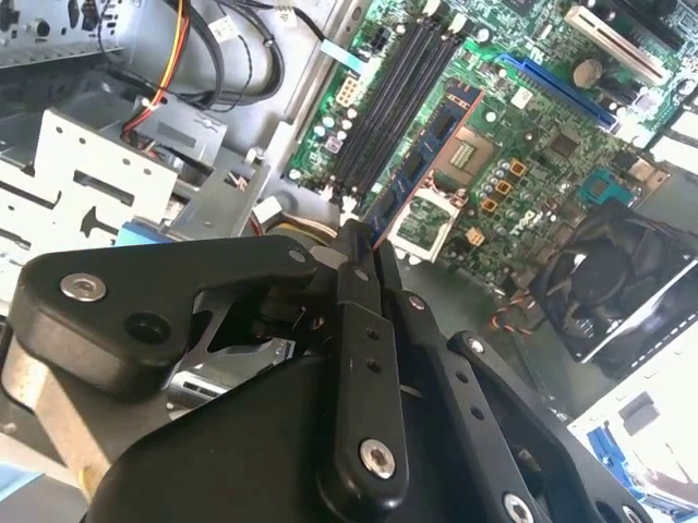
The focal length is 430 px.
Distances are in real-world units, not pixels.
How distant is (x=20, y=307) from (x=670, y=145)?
40.5 cm

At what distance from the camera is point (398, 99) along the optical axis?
12.56 inches

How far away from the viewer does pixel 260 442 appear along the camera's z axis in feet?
0.211

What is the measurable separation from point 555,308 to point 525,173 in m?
0.115

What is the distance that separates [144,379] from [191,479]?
18 mm

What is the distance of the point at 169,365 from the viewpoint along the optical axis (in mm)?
66

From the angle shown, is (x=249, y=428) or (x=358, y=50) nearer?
(x=249, y=428)

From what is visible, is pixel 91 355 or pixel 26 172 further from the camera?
pixel 26 172

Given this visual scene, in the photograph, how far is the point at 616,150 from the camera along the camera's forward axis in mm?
345

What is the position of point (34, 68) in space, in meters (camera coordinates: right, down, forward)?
(-0.161, -0.099, 0.219)

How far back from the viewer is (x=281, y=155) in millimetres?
353

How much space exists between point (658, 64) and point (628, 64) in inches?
0.85

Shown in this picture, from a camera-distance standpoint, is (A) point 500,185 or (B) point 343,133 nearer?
(B) point 343,133

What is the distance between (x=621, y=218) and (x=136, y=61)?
0.368m

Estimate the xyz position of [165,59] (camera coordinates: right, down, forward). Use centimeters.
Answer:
(-13.6, -14.9, 31.7)

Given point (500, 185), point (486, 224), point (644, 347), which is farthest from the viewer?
point (486, 224)

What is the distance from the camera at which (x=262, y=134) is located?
35.1 cm

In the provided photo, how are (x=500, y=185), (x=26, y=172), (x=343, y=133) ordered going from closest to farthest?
(x=26, y=172) < (x=343, y=133) < (x=500, y=185)

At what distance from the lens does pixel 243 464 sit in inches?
2.36

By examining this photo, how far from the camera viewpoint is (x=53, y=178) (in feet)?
0.668

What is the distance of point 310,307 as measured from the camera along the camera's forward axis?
10.5cm

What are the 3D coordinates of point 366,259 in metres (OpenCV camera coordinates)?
(0.006, 0.000, 0.129)

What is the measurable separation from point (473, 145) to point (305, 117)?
135 mm
